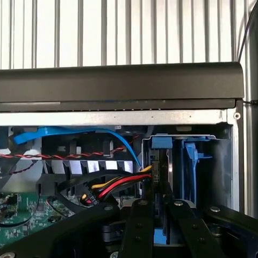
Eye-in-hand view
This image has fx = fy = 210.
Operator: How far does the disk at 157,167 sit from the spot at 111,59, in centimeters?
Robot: 23.5 centimeters
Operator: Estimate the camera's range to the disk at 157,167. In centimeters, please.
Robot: 17.0 centimeters
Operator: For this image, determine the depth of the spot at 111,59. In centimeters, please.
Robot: 34.8 centimeters
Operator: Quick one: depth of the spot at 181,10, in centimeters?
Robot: 33.8 centimeters
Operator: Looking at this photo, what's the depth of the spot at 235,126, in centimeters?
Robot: 15.0 centimeters
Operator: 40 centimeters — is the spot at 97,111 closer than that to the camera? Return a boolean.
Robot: True
